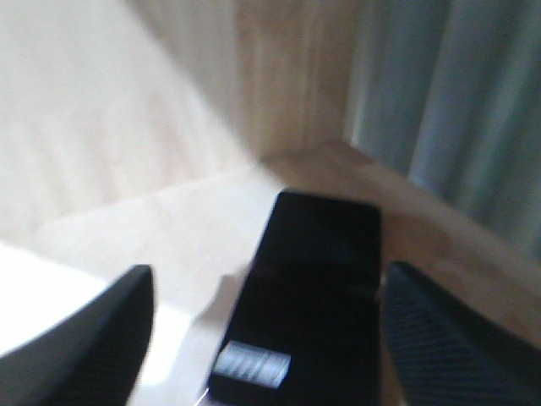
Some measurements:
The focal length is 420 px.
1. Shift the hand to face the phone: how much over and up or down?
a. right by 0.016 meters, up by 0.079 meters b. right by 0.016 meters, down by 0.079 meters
b
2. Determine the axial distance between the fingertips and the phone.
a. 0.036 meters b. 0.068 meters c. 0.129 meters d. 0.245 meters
b
